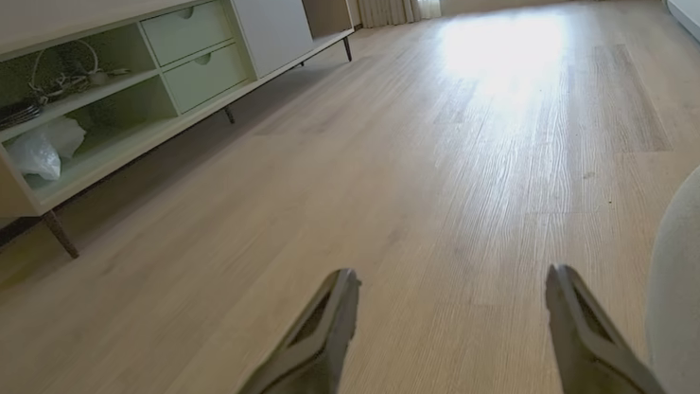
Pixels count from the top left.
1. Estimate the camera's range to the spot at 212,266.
I'd say 115.1cm.
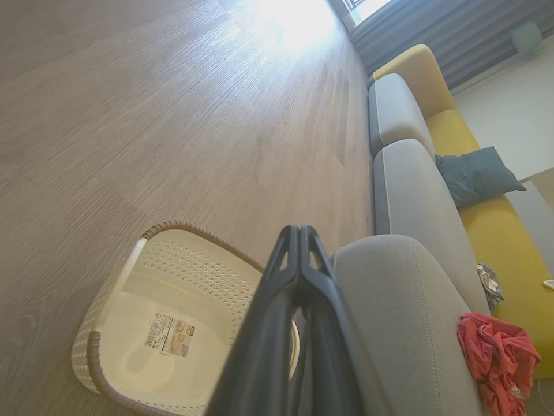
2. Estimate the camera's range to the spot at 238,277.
I'd say 52.3cm.
